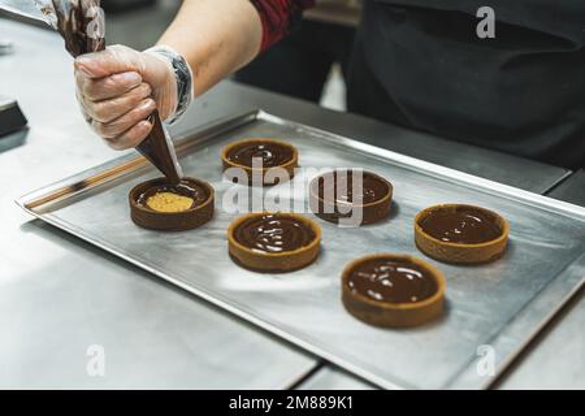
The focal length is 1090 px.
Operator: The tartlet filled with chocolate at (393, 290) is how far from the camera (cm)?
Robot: 87.3
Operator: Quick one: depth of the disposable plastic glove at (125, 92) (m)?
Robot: 0.991
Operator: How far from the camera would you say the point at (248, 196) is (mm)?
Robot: 1060
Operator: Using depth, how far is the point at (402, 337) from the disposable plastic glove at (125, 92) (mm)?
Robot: 347
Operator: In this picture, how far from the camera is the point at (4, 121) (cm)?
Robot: 118.4
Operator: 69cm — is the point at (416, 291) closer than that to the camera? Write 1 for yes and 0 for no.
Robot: 0
